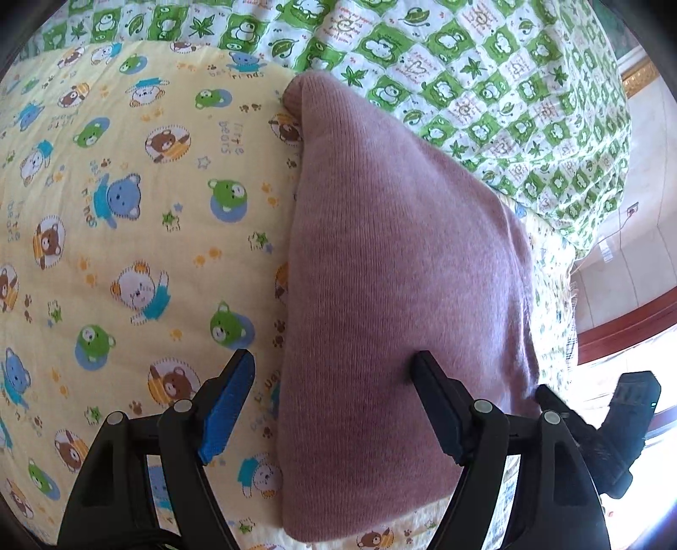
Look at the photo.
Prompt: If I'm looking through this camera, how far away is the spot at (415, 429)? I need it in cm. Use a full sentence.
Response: From the viewpoint of this photo, the spot at (415, 429) is 12.8 cm away.

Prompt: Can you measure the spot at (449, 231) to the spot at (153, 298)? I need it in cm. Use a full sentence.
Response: The straight-line distance between the spot at (449, 231) and the spot at (153, 298) is 19.0 cm.

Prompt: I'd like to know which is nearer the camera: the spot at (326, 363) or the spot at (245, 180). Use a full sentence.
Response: Of the two, the spot at (326, 363) and the spot at (245, 180), the one nearest the camera is the spot at (326, 363).

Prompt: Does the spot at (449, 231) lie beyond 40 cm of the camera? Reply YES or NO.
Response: NO

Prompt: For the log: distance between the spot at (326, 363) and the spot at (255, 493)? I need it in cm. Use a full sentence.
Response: Taking depth into account, the spot at (326, 363) and the spot at (255, 493) are 11.1 cm apart.

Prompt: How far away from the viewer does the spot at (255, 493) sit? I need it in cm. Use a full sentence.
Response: Measured from the camera, the spot at (255, 493) is 12.6 cm away.

